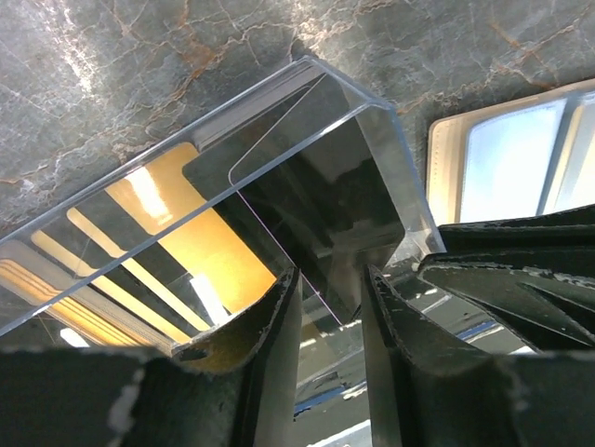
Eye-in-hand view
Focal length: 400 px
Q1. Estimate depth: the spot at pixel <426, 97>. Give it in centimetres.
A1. That's 17.7cm.

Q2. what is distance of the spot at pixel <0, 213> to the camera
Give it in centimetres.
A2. Somewhere near 15.9cm.

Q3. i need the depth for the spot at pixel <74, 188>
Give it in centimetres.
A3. Close to 16.1cm.

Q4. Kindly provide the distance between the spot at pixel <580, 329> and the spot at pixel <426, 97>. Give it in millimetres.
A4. My estimate is 112mm.

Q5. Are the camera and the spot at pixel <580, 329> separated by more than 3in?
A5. yes

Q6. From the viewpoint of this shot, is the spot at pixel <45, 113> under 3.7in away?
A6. no

